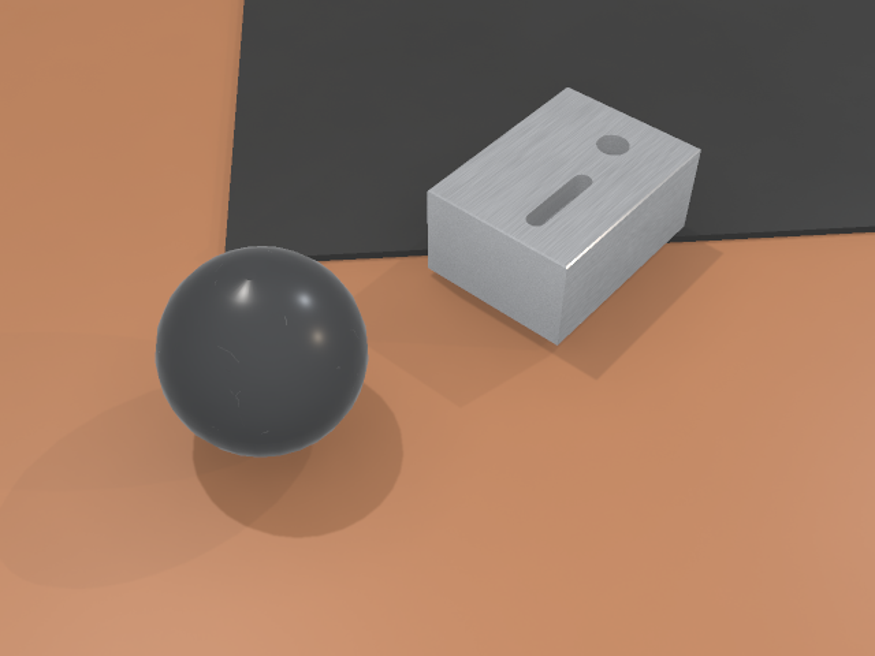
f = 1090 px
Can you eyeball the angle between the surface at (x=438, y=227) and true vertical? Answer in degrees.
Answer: 0
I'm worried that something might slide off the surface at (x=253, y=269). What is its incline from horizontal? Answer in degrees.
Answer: 7
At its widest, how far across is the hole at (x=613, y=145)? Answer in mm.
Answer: 11
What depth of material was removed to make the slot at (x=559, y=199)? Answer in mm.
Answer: 9
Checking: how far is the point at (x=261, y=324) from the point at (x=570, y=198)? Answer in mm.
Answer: 119
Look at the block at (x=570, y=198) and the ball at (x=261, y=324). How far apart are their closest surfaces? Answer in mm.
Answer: 46
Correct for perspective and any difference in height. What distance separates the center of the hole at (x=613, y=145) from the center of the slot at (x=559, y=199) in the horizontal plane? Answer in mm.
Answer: 33
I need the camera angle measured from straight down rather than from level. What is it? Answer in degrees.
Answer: 43
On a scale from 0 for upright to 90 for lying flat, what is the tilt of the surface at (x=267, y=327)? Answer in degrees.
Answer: 57
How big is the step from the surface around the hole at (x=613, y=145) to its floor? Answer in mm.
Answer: 7
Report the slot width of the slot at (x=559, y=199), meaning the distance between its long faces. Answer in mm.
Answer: 6
